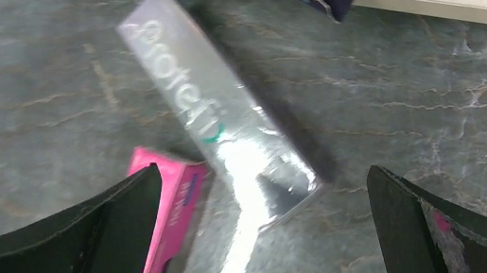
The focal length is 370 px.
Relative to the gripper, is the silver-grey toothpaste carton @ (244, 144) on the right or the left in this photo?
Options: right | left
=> left
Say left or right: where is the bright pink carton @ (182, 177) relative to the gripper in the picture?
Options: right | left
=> left
